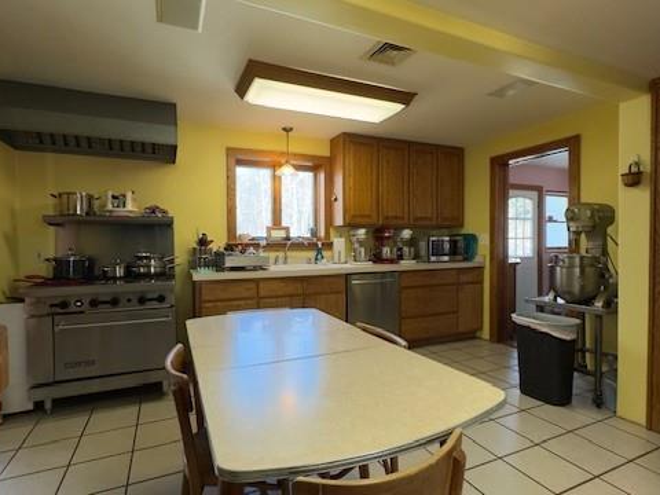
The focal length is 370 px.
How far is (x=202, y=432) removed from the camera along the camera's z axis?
143 centimetres

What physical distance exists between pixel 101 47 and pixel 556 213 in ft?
19.6

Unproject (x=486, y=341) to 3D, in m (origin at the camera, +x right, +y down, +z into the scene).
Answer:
(1.76, 1.07, 4.27)

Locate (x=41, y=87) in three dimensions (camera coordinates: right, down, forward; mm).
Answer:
(-2007, -1115, 2522)

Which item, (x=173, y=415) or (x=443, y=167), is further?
(x=443, y=167)

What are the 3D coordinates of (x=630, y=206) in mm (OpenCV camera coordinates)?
(1889, -256, 2402)

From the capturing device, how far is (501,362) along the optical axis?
3558mm

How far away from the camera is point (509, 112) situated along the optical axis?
3304mm

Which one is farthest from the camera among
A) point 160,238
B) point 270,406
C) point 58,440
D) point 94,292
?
point 160,238

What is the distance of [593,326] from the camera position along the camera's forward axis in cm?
310

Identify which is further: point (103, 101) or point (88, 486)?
point (103, 101)

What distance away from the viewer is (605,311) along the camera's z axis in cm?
259

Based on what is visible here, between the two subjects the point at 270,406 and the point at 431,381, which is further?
the point at 431,381

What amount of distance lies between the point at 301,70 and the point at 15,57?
172 cm

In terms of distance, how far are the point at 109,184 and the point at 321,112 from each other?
195cm

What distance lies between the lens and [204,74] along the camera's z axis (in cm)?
246

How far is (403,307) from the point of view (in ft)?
12.8

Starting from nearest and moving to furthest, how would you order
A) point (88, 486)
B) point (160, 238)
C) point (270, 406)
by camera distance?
point (270, 406) < point (88, 486) < point (160, 238)

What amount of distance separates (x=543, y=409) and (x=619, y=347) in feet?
2.09

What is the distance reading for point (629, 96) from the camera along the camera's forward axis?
235 centimetres

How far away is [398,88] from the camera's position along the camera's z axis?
8.91 feet

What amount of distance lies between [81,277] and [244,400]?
2533mm

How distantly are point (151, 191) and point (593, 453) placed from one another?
12.1ft
